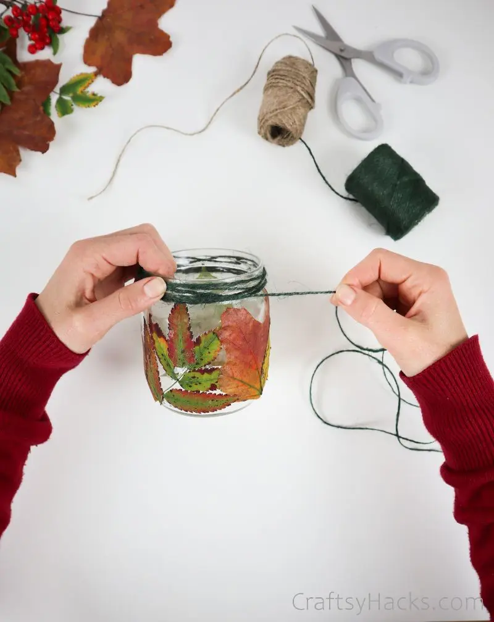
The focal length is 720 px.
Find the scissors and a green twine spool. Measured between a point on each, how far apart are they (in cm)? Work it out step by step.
Scissors: at (376, 58), depth ≈ 56.3 cm
Green twine spool: at (391, 191), depth ≈ 53.2 cm
Difference in the image plane ≈ 11.0 cm
Depth difference = 56.3 - 53.2 = 3.1 cm
Total distance = sqrt(difference in the image plane^2 + depth difference^2) = sqrt(11.0^2 + 3.1^2) = 11.4 cm
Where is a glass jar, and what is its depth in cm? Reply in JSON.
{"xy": [210, 335], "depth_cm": 46.6}
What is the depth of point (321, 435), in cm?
56.1
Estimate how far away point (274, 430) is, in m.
0.561
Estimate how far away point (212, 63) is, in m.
0.565
